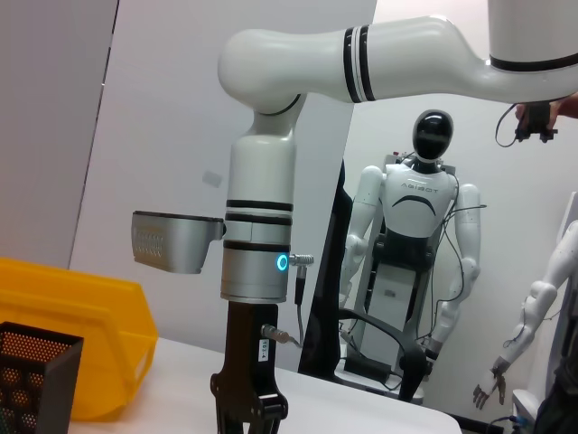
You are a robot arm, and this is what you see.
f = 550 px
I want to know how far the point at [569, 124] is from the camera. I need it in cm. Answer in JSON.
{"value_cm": 260.5}
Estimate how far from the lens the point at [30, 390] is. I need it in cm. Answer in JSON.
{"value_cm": 40.6}
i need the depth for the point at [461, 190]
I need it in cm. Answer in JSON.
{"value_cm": 229.6}
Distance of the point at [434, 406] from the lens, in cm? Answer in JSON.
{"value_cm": 278.0}
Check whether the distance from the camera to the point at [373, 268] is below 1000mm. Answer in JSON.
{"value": false}
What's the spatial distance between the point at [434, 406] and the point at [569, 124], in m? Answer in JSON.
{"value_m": 1.512}
